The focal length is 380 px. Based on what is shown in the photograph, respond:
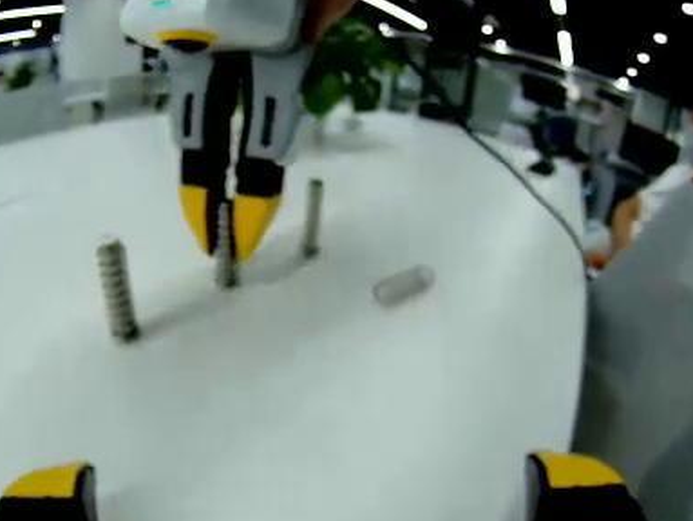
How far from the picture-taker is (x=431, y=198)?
49.7 cm

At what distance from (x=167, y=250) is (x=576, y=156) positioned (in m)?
4.802

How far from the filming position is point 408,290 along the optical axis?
261mm

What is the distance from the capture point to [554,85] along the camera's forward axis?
13.464ft

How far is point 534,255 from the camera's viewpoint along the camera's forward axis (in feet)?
1.225

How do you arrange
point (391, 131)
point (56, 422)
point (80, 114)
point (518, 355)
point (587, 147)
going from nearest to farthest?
point (56, 422) → point (518, 355) → point (391, 131) → point (80, 114) → point (587, 147)

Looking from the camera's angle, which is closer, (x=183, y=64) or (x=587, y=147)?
(x=183, y=64)

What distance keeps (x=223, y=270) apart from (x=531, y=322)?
0.713ft

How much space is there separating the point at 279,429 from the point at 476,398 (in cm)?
10.1

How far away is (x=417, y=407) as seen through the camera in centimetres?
17.1

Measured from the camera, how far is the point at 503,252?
1.204 ft

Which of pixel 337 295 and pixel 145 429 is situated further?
pixel 337 295

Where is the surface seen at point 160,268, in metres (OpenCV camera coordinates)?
(-0.130, 0.004, 0.247)

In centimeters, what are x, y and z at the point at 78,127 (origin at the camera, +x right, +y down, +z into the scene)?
(-73.0, -39.1, 83.7)

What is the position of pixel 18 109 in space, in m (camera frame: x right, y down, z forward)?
(-0.857, -0.435, 0.693)

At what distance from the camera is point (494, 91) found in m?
4.682

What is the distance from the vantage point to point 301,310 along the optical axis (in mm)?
229

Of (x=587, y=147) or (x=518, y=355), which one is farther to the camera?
(x=587, y=147)

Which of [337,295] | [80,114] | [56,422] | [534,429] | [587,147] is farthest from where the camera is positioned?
[587,147]

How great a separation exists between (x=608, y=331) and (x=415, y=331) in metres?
0.172

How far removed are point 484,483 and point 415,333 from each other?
10.4 cm

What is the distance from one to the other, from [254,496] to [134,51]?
4.998 metres

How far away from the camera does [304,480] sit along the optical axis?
0.128 metres
